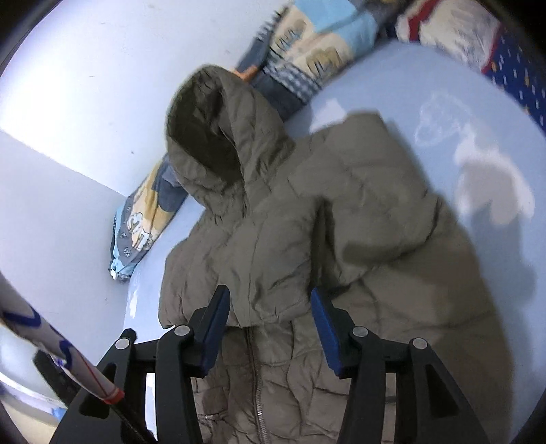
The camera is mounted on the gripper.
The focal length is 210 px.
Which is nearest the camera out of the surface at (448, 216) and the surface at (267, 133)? The surface at (448, 216) sits closer.
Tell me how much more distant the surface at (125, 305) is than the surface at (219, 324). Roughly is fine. My estimate is 31 in.
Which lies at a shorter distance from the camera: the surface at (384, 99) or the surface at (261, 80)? the surface at (384, 99)
